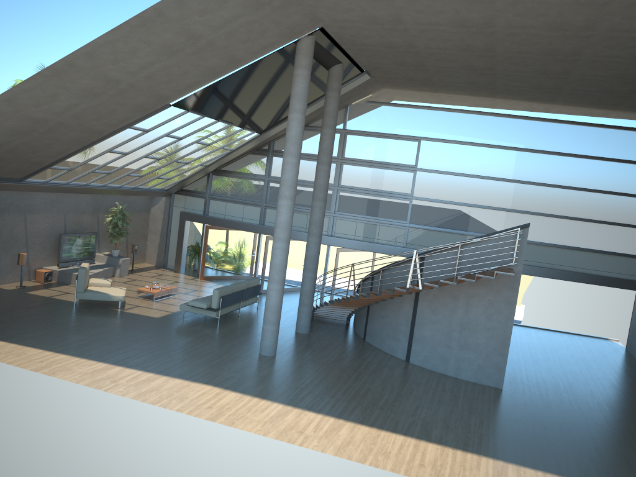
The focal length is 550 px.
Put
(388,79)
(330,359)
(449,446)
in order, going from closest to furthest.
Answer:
(449,446) → (330,359) → (388,79)

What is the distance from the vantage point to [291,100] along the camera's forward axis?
38.3ft

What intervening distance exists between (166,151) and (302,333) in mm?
6490

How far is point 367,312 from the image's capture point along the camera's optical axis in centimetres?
1439

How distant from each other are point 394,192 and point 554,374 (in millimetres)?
7064

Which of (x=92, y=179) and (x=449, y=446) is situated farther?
(x=92, y=179)

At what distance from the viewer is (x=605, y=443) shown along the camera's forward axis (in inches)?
382

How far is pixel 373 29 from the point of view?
11.2 m

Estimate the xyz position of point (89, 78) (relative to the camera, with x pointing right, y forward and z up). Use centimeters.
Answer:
(-419, 1011, 293)

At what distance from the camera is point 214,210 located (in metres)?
19.9

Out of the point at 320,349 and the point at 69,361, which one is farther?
the point at 320,349

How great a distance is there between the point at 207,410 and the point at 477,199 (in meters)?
11.2

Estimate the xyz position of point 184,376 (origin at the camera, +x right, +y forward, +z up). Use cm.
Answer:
(-251, 1032, -258)

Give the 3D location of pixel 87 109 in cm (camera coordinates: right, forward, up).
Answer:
(-474, 1132, 266)

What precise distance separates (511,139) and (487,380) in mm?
8043

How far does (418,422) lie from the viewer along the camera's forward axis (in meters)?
9.57

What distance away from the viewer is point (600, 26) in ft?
30.6

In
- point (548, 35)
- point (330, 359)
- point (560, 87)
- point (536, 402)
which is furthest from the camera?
point (560, 87)

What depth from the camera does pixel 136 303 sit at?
15.2 metres

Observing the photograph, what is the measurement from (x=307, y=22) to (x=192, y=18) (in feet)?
8.48

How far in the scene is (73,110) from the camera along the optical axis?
11.2 m

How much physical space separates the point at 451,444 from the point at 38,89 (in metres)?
9.37

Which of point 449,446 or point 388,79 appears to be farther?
point 388,79
